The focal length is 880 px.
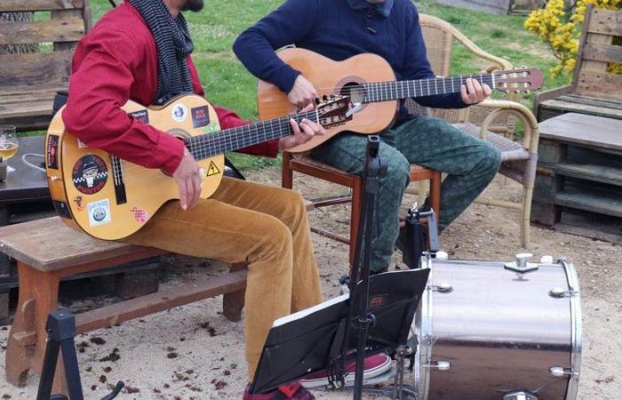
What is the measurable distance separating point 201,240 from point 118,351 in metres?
0.78

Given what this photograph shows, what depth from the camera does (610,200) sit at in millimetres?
5305

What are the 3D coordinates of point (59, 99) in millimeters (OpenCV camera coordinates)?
(-1223, -490, 4289)

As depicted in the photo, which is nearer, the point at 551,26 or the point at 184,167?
the point at 184,167

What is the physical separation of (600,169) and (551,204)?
1.18ft

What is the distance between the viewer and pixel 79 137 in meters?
3.10

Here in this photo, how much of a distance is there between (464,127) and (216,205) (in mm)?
2264

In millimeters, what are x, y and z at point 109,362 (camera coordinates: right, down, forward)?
(-844, 680, 3703)

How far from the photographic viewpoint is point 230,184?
3.77m

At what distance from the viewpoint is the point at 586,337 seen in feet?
13.4

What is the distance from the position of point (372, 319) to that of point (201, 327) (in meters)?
1.42

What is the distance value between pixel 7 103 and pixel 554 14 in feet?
14.4

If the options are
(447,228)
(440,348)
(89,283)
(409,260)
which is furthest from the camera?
(447,228)

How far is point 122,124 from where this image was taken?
3088 mm

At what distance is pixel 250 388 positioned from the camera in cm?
311

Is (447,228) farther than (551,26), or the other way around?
(551,26)

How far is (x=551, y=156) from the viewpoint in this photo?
17.5 ft

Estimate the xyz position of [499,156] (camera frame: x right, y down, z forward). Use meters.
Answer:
(0.98, -0.23, 4.56)

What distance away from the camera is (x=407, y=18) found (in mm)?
4480

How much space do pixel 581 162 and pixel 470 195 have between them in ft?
3.82

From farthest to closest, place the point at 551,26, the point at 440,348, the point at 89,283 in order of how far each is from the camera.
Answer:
1. the point at 551,26
2. the point at 89,283
3. the point at 440,348

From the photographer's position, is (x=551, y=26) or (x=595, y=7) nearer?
(x=595, y=7)

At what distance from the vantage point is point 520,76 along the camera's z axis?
429 cm
